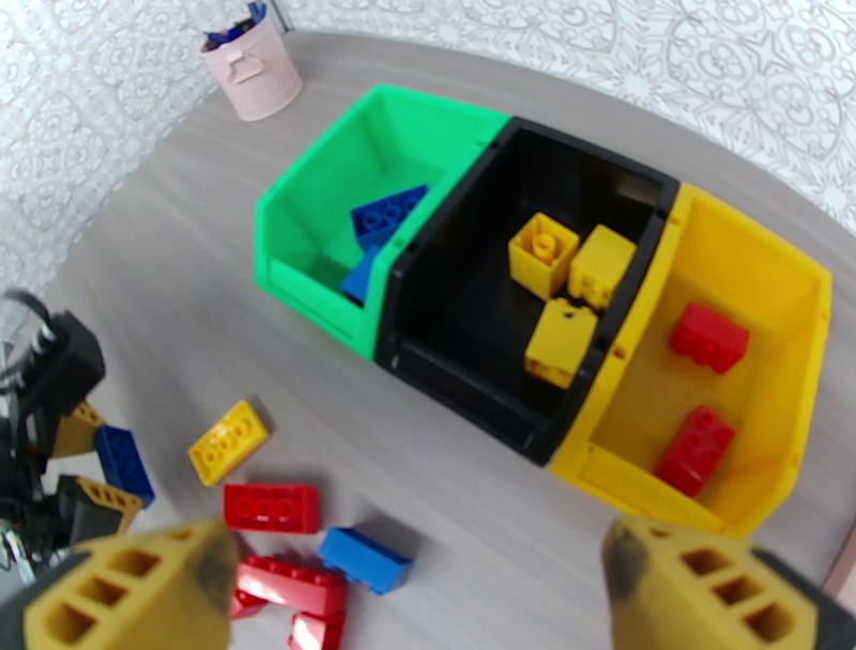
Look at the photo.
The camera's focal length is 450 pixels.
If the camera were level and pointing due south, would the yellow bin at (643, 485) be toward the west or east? west
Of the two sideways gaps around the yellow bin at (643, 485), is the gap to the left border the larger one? yes
